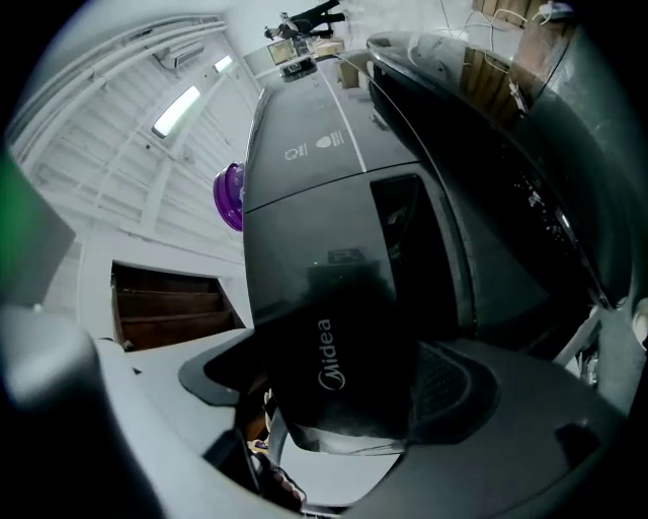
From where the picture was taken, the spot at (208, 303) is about 1432 millimetres away.
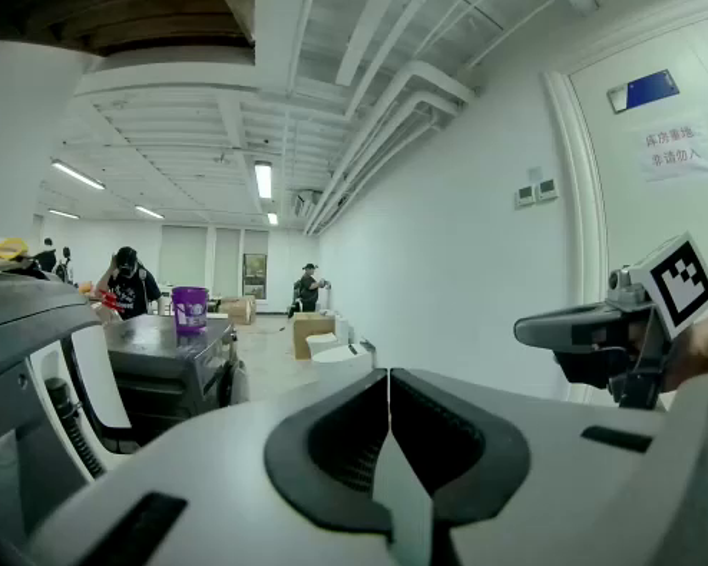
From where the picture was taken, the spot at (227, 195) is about 4001 millimetres away.
